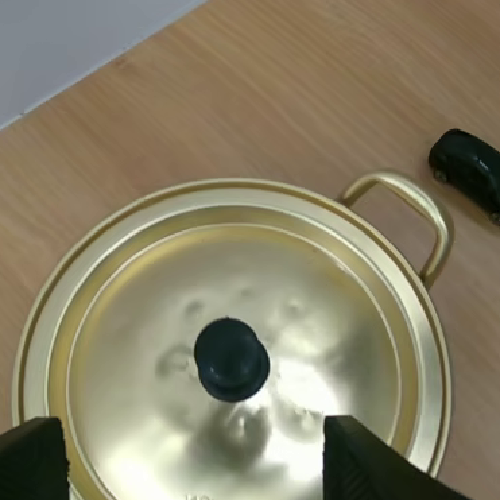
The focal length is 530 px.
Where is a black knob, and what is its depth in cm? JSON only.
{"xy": [233, 359], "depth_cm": 18.0}
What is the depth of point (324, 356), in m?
0.21
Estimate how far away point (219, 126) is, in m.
0.33
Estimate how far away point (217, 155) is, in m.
0.33
